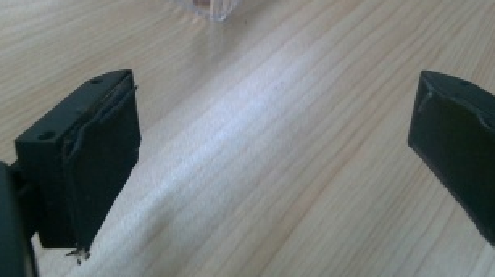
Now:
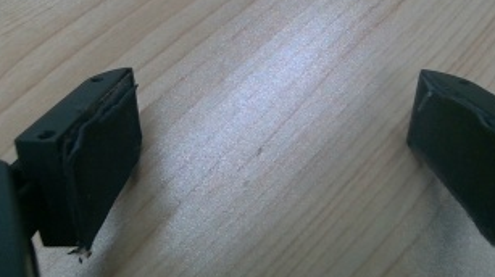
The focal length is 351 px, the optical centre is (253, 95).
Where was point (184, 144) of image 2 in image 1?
[203, 268]
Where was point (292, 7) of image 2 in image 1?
[282, 146]
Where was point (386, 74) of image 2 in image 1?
[351, 205]
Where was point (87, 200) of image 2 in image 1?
on the gripper
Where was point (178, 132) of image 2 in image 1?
[198, 258]
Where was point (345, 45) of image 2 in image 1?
[322, 180]
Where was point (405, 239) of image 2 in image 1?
out of view
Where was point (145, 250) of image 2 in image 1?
out of view
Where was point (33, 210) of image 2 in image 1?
on the gripper
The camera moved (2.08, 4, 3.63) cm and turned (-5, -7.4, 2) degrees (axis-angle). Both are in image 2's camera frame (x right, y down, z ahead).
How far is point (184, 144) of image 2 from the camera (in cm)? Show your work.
Same point in image 1: (203, 268)
Lens distortion: small
With the camera's turn undone = (203, 268) rotated by (5, 7.4, -2) degrees = (255, 231)
Disparity in y = 231 − 144 = 87 px
Pixels from centre = 231 − 95 = 136 px
Depth = (focal length × move down − pixels from centre × move ahead) / disparity = (351 × 4 − 136 × 3.63) / 87 = (1404 − 493.68) / 87 = 910.32 / 87 = 10.5 cm
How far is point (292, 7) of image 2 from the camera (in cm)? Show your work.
Same point in image 1: (282, 146)
Lens distortion: small
With the camera's turn undone = (282, 146) rotated by (5, 7.4, -2) degrees = (329, 114)
Disparity in y = 114 − 7 = 107 px
Pixels from centre = 114 − 95 = 19 px
Depth = (focal length × move down − pixels from centre × move ahead) / disparity = (351 × 4 − 19 × 3.63) / 107 = (1404 − 68.97) / 107 = 1335.03 / 107 = 12.5 cm
